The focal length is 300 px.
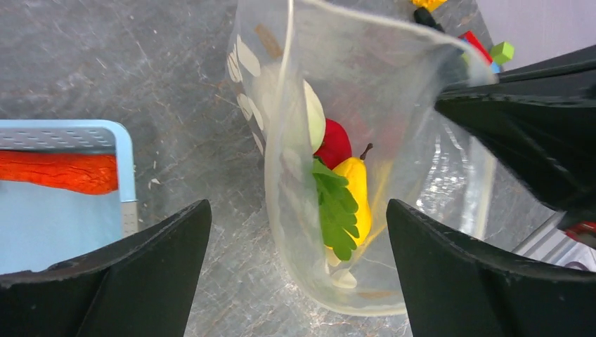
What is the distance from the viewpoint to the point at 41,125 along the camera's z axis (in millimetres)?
219

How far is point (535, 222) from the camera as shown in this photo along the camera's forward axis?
20.67 inches

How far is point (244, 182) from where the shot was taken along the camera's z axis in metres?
0.351

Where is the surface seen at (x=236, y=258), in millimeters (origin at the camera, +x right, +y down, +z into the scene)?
(-74, 99, 340)

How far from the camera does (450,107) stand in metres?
0.162

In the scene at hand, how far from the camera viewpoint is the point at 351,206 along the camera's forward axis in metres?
0.229

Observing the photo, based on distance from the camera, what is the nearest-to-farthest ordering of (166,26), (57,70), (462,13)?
1. (57,70)
2. (166,26)
3. (462,13)

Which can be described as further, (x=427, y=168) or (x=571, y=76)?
(x=427, y=168)

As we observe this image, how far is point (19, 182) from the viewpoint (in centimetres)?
26.4

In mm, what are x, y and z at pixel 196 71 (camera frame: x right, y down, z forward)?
(-121, -111, 343)

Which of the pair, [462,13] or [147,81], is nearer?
[147,81]

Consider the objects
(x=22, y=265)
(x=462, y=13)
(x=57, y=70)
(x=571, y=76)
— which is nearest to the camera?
(x=571, y=76)

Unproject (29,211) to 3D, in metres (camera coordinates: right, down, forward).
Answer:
(-0.249, 0.039, 0.274)

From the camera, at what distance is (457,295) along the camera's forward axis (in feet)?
0.271

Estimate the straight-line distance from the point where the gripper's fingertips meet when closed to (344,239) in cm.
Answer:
11.0

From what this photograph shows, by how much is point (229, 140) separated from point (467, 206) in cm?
25.5

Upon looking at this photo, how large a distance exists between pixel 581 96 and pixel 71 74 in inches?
15.28

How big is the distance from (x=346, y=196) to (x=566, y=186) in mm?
126

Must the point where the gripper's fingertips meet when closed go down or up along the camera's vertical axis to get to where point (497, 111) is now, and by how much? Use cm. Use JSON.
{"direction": "up", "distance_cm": 4.5}

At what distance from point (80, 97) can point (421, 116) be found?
31.9 centimetres

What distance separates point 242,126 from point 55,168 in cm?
18.0

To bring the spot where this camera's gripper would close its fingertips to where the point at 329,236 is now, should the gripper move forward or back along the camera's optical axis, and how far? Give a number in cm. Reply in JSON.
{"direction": "forward", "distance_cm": 10.2}

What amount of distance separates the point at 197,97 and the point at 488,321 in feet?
1.106

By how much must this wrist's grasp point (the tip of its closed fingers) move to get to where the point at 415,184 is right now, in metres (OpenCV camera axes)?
(0.077, -0.008, 0.053)

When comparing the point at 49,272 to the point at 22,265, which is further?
the point at 22,265

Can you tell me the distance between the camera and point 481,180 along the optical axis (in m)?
0.178

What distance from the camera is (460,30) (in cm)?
50.4
